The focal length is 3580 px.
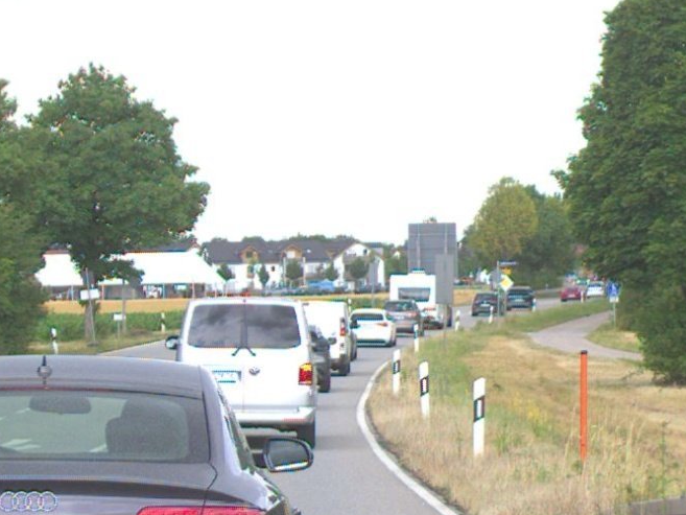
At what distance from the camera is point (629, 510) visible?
2441 cm

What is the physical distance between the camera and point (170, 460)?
11676mm

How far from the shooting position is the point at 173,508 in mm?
11220

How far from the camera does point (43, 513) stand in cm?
1113
